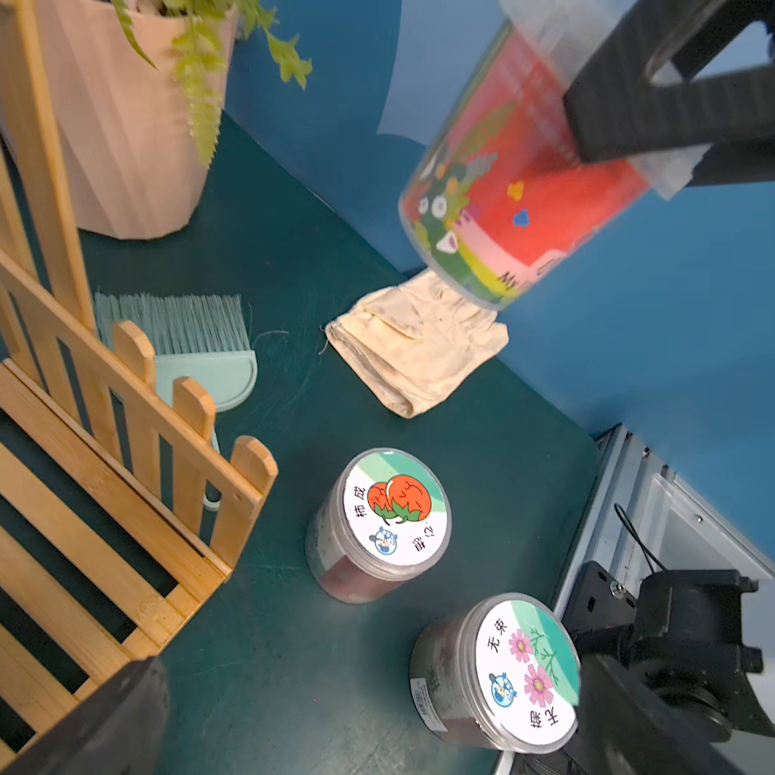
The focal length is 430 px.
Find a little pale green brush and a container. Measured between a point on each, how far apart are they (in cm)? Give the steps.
Little pale green brush: at (192, 327), depth ≈ 37.9 cm
Container: at (381, 526), depth ≈ 27.4 cm
Gap across the image ≈ 21.4 cm
Depth gap = 37.9 - 27.4 = 10.5 cm
Total distance = sqrt(gap across the image^2 + depth gap^2) = sqrt(21.4^2 + 10.5^2) = 23.8 cm
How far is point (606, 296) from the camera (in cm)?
48.6
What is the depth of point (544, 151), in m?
0.112
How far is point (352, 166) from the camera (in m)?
0.539
